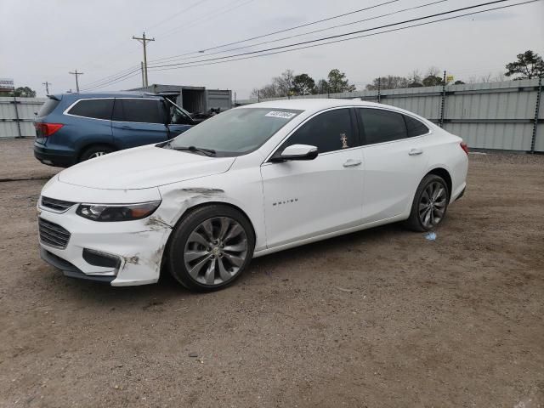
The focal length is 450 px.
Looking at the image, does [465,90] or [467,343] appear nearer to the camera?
[467,343]

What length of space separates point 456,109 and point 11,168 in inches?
553

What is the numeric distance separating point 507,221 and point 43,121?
7.76 m

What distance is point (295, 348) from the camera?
118 inches

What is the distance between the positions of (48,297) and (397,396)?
9.35 ft

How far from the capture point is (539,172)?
10.8 m

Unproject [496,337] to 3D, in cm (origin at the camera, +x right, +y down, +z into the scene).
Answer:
(158, 94, 317)

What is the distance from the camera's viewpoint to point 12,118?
22.9 meters

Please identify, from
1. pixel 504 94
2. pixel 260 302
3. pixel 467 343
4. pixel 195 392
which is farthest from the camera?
pixel 504 94

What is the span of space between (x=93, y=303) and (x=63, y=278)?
0.67m

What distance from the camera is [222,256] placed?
3787mm

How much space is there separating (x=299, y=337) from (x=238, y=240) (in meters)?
1.07

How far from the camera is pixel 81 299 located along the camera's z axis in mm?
3705

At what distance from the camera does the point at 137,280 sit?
341 cm

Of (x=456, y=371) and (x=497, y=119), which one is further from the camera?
(x=497, y=119)

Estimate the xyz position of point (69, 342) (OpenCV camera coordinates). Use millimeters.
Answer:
(-1375, 937, 3059)

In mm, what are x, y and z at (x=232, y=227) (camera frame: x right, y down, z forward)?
(-333, 197, 3797)

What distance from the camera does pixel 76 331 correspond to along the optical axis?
3.20 meters

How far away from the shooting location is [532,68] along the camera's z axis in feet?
114

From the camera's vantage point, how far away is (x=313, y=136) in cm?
441

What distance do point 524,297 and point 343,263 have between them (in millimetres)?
1598

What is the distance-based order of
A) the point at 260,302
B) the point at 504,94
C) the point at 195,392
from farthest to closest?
the point at 504,94
the point at 260,302
the point at 195,392

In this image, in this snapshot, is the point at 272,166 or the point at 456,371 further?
the point at 272,166
